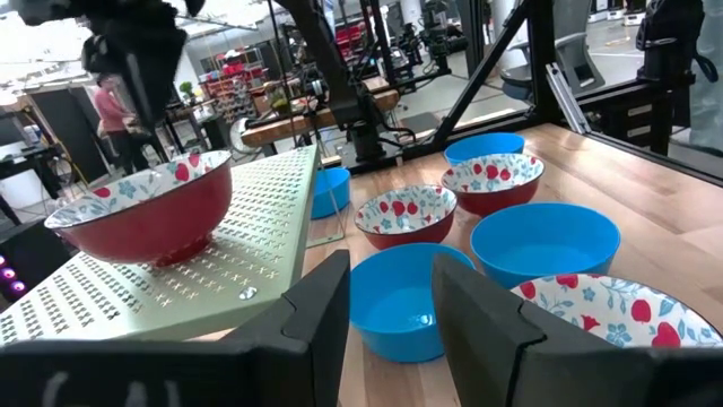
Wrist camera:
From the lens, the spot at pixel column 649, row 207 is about 400 mm away.
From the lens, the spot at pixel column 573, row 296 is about 255 mm away.
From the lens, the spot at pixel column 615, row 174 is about 485 mm away.
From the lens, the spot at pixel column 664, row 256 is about 328 mm away.
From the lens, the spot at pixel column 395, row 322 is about 342 mm away.
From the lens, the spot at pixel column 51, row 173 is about 2864 mm away.
